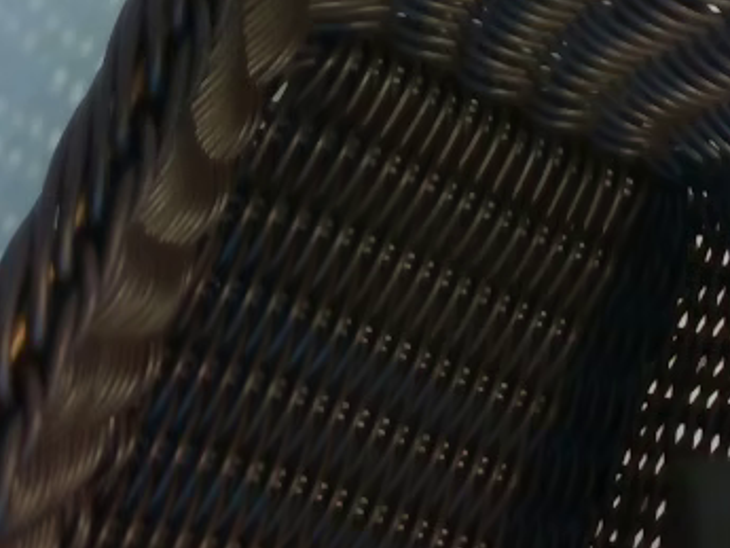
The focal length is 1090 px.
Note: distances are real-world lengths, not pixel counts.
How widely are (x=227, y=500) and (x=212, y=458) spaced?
10mm

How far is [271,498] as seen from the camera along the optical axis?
0.846ft

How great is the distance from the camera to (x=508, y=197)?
266mm

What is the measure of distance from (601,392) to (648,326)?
0.021 meters

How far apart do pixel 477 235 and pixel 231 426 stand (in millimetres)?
72

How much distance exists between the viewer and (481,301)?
268mm

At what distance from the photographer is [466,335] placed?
0.268m

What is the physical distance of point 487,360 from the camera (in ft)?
0.888

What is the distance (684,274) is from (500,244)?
0.054 m

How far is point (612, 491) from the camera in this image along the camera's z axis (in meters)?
0.286

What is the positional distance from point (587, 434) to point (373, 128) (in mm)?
97

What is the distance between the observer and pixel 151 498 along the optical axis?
0.249 metres

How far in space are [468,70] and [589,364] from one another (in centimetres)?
8.1

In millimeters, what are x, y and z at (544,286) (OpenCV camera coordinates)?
(45, 3, 272)

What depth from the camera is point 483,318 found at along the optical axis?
26.9 centimetres

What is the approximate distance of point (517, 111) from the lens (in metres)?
0.261

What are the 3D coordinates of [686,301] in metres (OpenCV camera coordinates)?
(0.084, 0.007, 0.285)

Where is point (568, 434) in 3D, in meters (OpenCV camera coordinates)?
(0.051, 0.040, 0.280)
